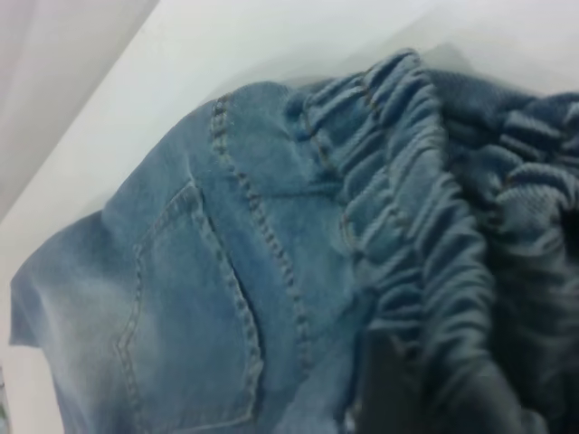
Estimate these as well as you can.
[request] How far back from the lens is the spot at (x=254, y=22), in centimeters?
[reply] About 27.4 cm
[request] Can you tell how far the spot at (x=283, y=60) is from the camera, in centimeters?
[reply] About 25.8 cm
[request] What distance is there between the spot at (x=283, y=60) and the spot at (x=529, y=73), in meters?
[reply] About 0.122 m
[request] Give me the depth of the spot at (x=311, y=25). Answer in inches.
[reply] About 9.5 in
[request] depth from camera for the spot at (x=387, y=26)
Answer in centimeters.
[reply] About 20.7 cm
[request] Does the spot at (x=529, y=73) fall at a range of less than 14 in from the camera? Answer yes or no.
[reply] Yes
